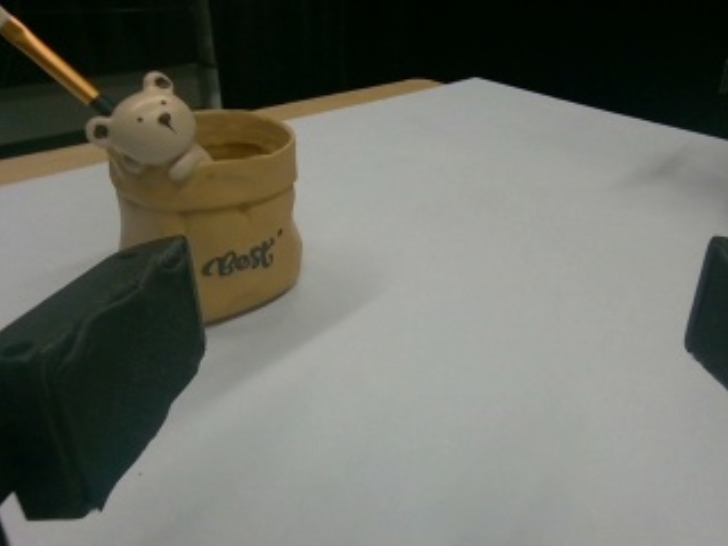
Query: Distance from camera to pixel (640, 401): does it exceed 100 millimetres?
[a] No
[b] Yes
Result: b
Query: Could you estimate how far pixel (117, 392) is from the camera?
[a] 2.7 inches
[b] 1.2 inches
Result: a
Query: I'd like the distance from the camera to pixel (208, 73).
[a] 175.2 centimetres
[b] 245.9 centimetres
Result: a
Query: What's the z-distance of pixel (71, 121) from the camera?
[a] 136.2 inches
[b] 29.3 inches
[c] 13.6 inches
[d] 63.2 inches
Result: d
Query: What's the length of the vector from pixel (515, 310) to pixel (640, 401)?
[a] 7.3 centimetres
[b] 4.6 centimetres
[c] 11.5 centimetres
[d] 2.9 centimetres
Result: a
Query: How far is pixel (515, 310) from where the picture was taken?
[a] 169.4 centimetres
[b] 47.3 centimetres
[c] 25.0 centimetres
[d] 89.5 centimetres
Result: c
